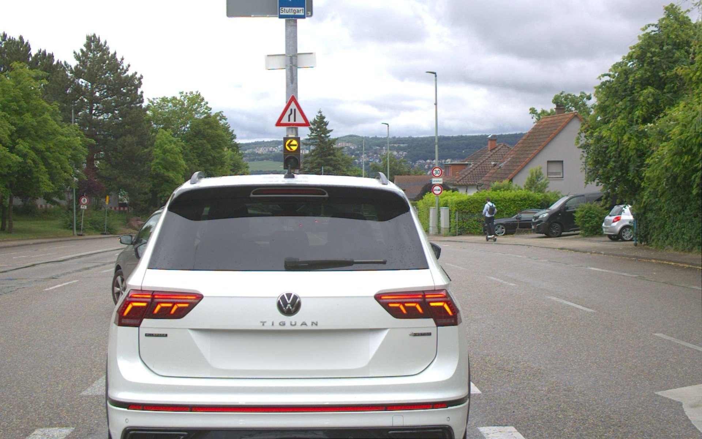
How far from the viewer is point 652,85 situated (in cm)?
4082

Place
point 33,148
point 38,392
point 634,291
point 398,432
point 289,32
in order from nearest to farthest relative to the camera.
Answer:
point 398,432
point 38,392
point 634,291
point 289,32
point 33,148

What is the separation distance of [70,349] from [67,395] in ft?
10.5

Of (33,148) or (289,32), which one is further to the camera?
(33,148)

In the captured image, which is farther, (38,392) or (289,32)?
(289,32)

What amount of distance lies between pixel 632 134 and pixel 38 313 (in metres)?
26.9

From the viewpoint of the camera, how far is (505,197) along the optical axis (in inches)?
2550

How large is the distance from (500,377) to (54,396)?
3.76m

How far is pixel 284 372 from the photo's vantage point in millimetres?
5506

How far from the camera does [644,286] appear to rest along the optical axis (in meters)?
23.5

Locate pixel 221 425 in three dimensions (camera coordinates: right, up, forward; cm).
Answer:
(-54, -88, 529)

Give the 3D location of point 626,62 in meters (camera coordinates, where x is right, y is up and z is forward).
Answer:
(9.37, 5.13, 42.29)

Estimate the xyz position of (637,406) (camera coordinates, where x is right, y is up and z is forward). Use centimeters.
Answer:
(218, -143, 944)

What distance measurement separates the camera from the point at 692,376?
11142 millimetres

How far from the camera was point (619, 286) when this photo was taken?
2333cm

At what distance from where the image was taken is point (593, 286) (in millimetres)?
23353

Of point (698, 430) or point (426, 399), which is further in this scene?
point (698, 430)

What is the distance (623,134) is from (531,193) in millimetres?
24141

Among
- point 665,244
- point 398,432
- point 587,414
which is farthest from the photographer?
point 665,244

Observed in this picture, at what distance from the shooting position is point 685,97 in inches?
1585

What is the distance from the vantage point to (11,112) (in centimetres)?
6142

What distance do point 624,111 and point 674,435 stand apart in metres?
34.9

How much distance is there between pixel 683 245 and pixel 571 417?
31105 mm
